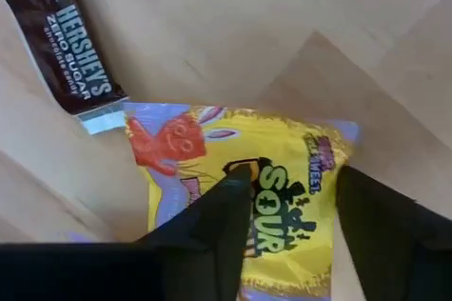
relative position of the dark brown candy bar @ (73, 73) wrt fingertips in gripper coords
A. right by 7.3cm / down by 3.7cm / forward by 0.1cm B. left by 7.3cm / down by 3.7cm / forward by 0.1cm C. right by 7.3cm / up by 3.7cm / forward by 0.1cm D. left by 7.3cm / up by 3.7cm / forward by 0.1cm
D
